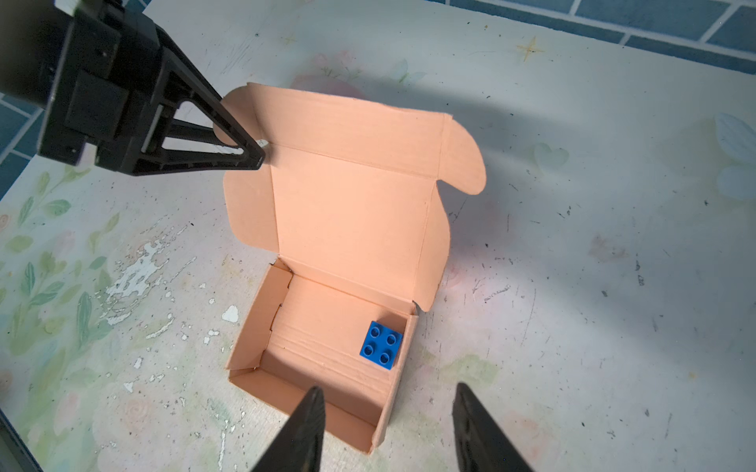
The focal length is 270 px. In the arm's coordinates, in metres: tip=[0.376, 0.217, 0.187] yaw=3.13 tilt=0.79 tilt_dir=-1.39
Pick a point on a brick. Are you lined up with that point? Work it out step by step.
Brick: at (381, 345)
Where the gripper would land, going straight down: (416, 359)
Error right in the image: about -0.030 m
Error up in the image: about 0.012 m
Image right, in the arm's axes = (cos(yaw), sin(yaw)) = (cos(3.13), sin(3.13)) = (-1.000, 0.012)
Image up, in the arm's axes = (-sin(yaw), cos(yaw)) = (-0.012, -1.000)
Move = error right * image right + error up * image up = -0.030 * (-1.000, 0.012) + 0.012 * (-0.012, -1.000) = (0.030, -0.012) m
New position = tip + move = (0.376, 0.217) + (0.030, -0.012) = (0.406, 0.205) m
Length of the move = sqrt(0.030^2 + (-0.012)^2) = 0.032 m
Lined up (within 0.02 m)? 0.032 >= 0.02, so no
